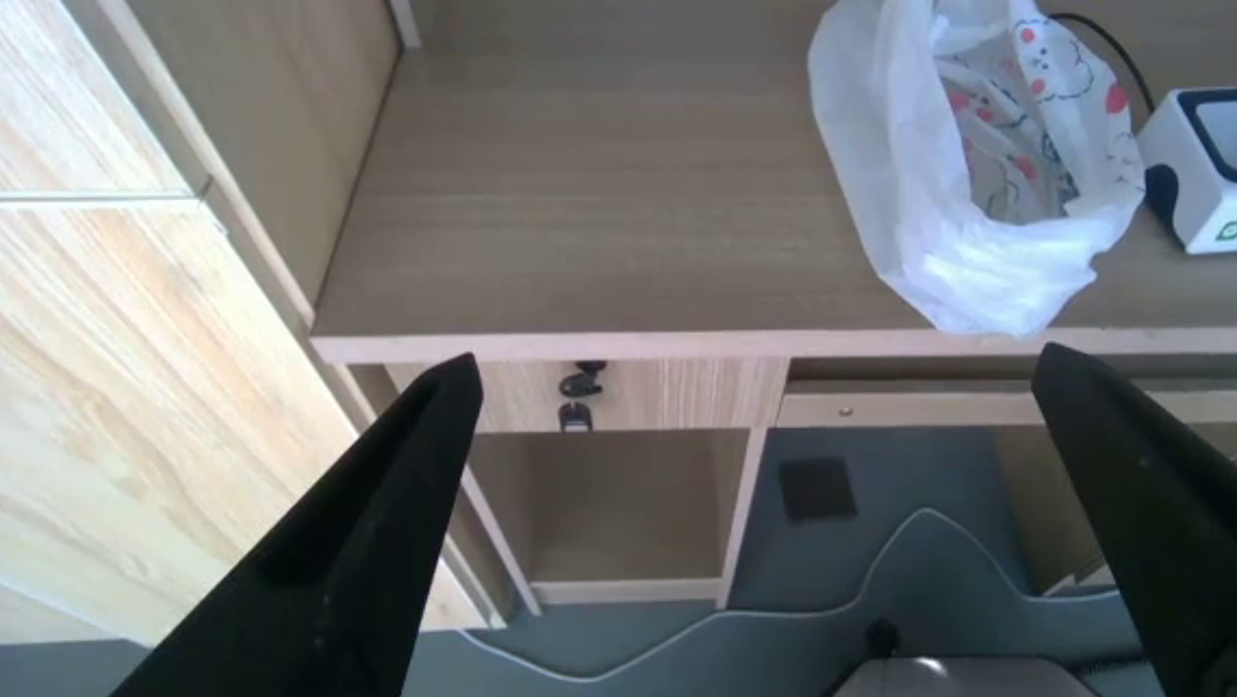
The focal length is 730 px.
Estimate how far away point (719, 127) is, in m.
0.606
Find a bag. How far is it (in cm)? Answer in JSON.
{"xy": [984, 105], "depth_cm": 61.9}
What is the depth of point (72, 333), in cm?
44.8
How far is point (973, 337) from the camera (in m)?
0.495
